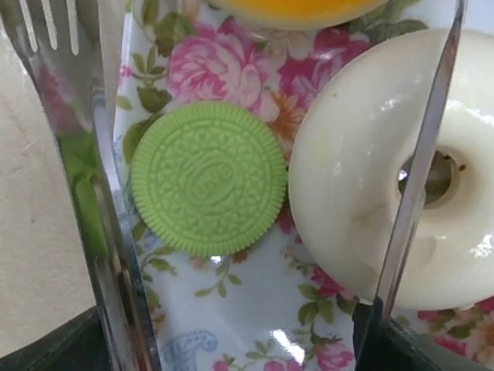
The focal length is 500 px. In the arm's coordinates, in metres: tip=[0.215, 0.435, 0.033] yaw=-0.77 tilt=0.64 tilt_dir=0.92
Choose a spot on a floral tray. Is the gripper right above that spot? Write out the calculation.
Floral tray: at (256, 326)
Spot straight below the gripper: (238, 301)
Error right in the picture ≈ 0.006 m
Error up in the picture ≈ -0.008 m
Picture right, in the arm's axes = (cos(yaw), sin(yaw)) = (cos(-0.77), sin(-0.77)) = (0.718, -0.696)
Picture up, in the arm's axes = (-sin(yaw), cos(yaw)) = (0.696, 0.718)
Move = error right × picture right + error up × picture up = 0.006 × (0.718, -0.696) + (-0.008) × (0.696, 0.718) = (-0.001, -0.010) m
Target = tip + move = (0.215, 0.435) + (-0.001, -0.010) = (0.214, 0.425) m
Distance to move = √((-0.001)² + (-0.010)²) = 0.010 m
Lined up (within 0.02 m)? 0.010 < 0.02, so yes
